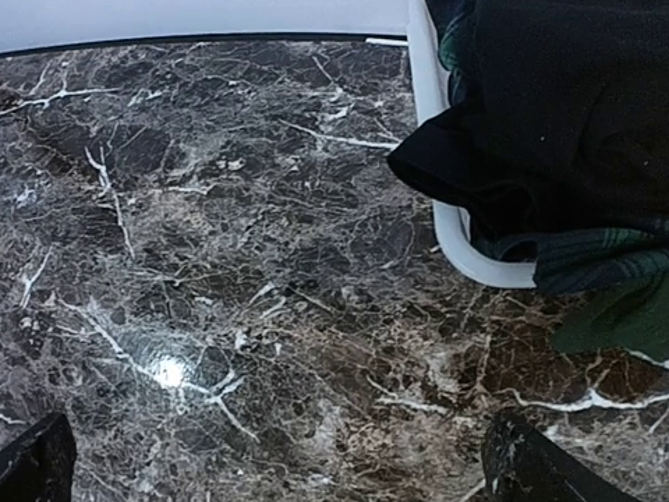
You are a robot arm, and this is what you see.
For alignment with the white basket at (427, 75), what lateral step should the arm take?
9.7cm to the right

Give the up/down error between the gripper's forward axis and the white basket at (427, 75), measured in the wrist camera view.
3.5cm up

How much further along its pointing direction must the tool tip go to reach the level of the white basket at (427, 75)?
24.3cm

